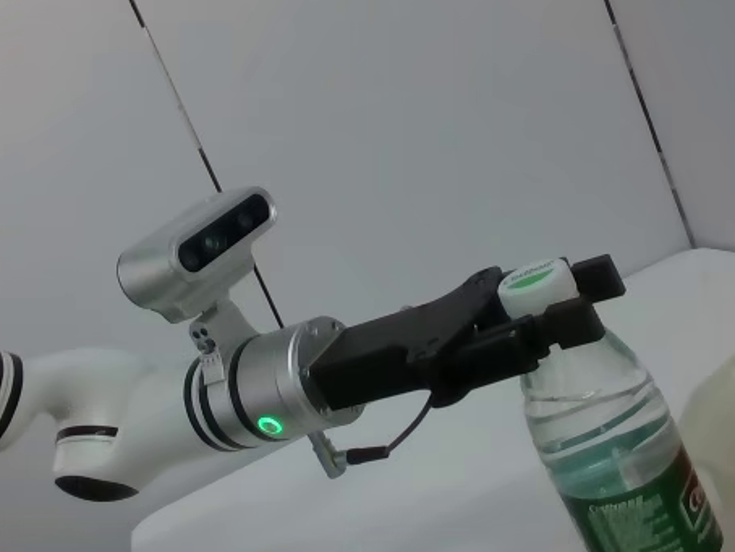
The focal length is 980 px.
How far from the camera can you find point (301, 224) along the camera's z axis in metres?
0.90

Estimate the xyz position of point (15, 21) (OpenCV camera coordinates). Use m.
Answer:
(-0.292, -0.211, 0.813)

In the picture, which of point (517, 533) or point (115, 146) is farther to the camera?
point (115, 146)

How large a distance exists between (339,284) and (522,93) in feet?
0.81

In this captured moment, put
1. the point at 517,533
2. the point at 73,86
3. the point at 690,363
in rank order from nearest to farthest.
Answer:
1. the point at 517,533
2. the point at 690,363
3. the point at 73,86

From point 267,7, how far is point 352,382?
484mm

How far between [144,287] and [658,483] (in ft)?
0.88

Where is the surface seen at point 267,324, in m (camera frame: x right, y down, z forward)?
(-0.092, 0.045, 0.901)

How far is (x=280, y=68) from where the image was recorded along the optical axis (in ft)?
2.86

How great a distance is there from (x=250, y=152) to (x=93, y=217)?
5.84 inches

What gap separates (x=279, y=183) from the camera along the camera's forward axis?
886 mm

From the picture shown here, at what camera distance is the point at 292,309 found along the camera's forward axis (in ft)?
2.96

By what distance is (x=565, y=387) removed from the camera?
1.406 ft

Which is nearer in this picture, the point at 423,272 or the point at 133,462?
the point at 133,462

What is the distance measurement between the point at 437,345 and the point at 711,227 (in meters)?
0.57

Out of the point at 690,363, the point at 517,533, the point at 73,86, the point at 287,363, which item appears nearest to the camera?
the point at 287,363

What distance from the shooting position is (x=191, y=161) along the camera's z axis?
0.86 meters

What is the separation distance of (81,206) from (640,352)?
1.579 ft

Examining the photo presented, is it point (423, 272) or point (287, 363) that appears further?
point (423, 272)

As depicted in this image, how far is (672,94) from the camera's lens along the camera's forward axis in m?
0.89

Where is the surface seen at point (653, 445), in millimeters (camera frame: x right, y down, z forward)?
(123, 73, 426)

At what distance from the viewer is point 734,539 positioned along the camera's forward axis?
50.5 centimetres

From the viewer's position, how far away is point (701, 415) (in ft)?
1.76
